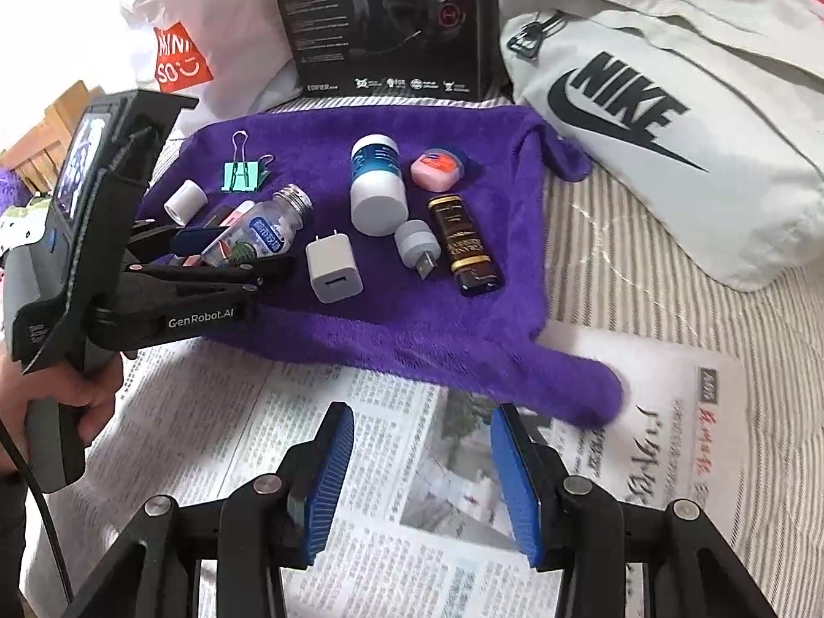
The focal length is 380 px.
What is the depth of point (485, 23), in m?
0.270
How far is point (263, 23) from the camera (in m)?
0.289
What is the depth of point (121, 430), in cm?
19.0
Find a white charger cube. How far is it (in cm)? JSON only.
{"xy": [334, 274], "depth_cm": 20.4}
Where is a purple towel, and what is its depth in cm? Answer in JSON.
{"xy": [491, 346], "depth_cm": 15.9}
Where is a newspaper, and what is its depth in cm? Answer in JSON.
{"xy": [419, 598], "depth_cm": 13.7}
